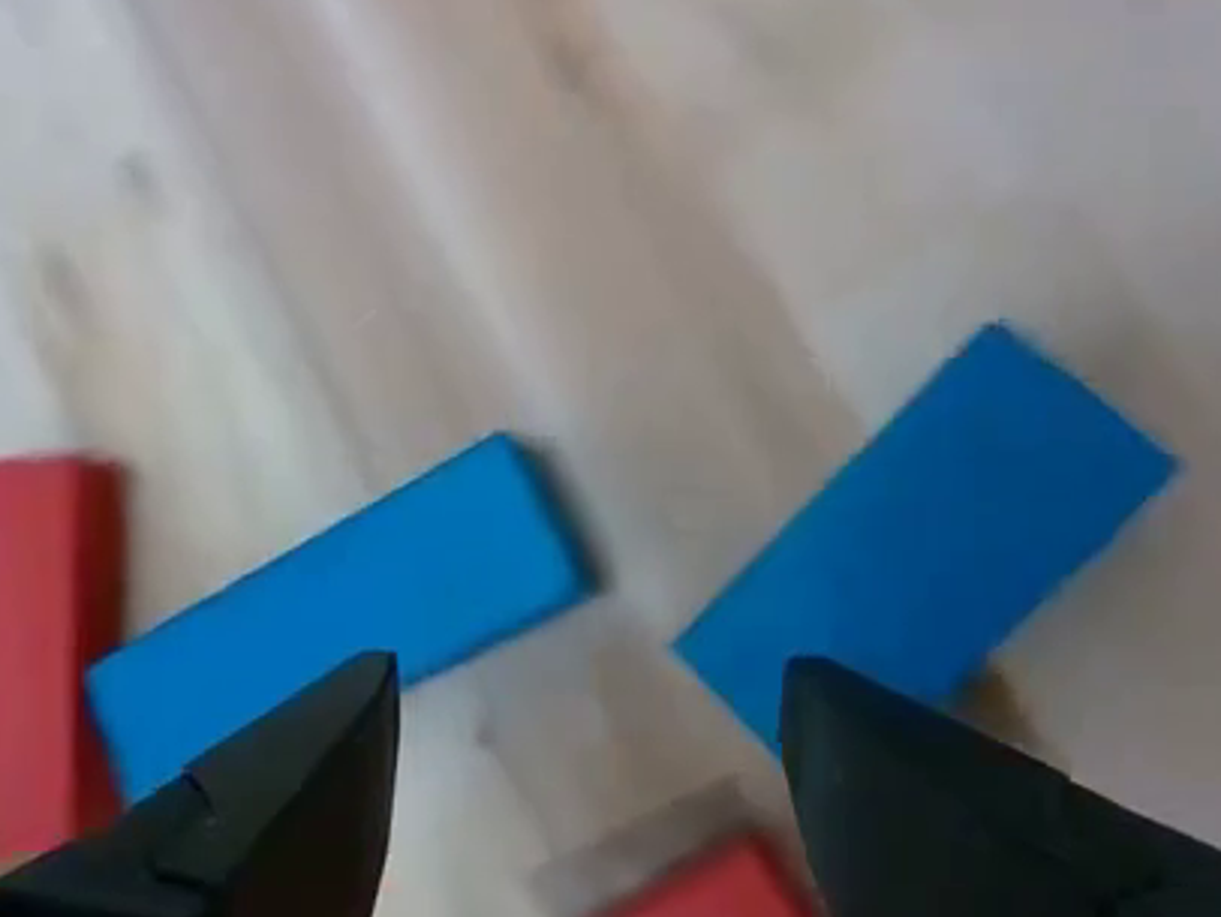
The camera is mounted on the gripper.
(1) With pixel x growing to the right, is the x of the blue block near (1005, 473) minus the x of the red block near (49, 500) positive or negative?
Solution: positive
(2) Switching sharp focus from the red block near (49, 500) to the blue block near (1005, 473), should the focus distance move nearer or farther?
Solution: nearer
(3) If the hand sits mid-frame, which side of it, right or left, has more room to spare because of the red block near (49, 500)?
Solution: right
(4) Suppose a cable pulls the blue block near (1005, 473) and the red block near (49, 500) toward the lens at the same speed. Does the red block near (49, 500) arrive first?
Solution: no
